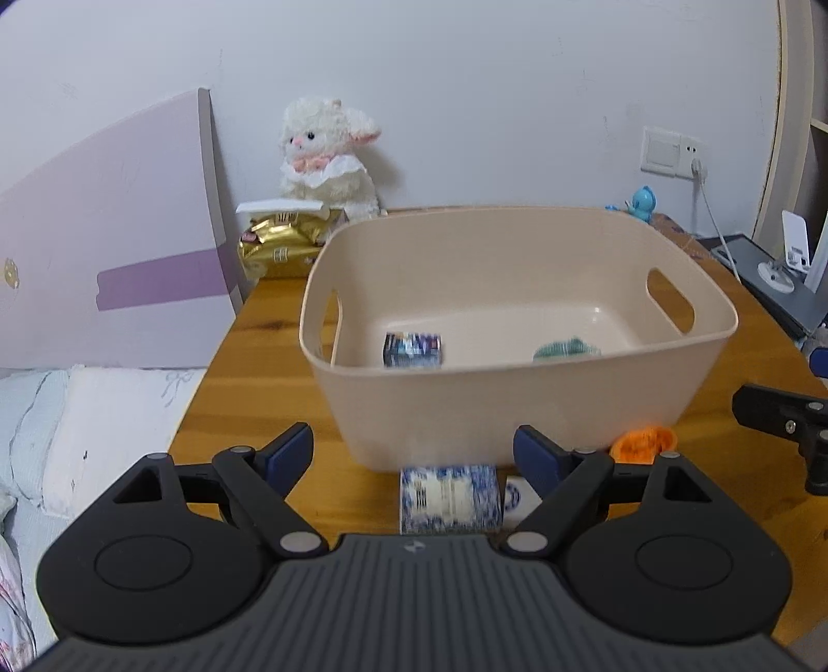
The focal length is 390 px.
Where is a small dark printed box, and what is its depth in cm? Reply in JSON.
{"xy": [413, 349], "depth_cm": 33.9}
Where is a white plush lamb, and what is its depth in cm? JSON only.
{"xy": [329, 155], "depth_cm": 51.4}
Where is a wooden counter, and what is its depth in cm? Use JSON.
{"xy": [269, 336], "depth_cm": 41.0}
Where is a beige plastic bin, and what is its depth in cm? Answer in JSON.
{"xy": [518, 409], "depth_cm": 20.6}
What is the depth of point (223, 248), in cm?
63.2
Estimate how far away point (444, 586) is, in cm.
5.0
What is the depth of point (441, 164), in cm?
62.7
